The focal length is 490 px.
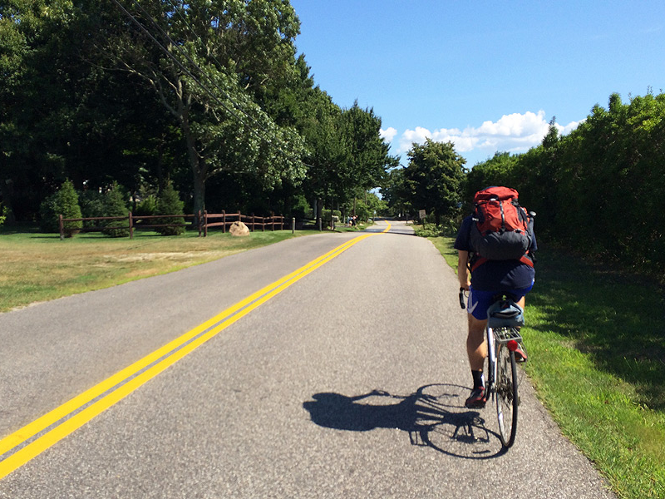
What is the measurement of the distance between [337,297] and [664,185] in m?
6.44

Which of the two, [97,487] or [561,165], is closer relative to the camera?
[97,487]

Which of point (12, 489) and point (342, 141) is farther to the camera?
point (342, 141)

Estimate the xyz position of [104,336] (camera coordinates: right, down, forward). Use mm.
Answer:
(-2947, 1121, 6331)

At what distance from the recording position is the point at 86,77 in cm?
3220

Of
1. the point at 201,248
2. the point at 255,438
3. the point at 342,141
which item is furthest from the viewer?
the point at 342,141

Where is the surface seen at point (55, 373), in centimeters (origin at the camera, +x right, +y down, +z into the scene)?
(-274, 123, 485)

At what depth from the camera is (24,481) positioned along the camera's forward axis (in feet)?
9.50

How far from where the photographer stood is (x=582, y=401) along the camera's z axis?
433cm

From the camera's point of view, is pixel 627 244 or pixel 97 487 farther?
pixel 627 244

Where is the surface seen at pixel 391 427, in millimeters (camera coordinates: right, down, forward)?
(447, 1361, 3759)

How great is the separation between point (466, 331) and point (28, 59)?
118 ft

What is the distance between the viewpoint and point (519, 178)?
71.4ft

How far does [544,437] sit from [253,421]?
2183mm

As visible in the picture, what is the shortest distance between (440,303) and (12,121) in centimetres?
3360

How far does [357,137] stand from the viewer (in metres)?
48.0

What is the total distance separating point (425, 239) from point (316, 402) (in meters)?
27.2

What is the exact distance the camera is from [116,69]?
29.9 m

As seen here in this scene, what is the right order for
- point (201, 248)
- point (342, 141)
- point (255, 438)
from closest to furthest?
point (255, 438)
point (201, 248)
point (342, 141)

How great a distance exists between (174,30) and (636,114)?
25035 millimetres

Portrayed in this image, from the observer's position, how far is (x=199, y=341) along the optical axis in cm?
609

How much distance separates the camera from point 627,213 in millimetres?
11133

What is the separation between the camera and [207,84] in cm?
2789
